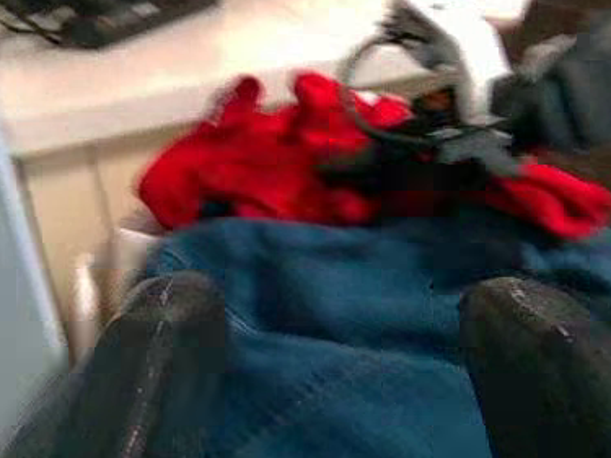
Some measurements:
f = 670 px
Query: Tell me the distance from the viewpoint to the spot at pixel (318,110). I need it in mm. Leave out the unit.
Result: 462
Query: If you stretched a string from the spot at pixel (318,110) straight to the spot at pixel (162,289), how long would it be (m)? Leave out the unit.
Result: 0.383
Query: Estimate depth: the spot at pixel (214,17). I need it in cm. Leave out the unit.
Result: 85.8
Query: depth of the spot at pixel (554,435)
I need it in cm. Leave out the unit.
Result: 7.2
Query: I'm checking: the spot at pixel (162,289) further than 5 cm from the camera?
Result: Yep.
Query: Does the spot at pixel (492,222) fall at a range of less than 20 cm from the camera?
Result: Nope.
